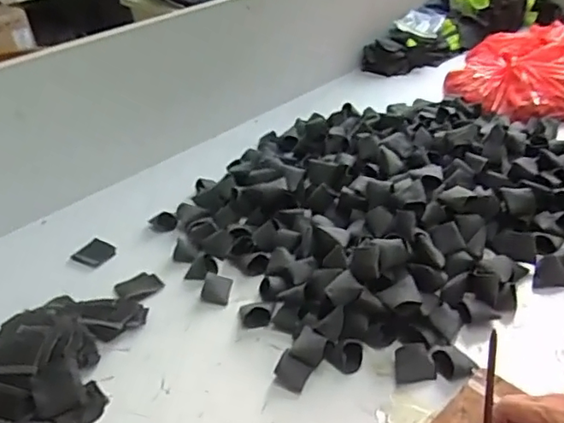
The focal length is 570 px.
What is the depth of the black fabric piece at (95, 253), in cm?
81.4
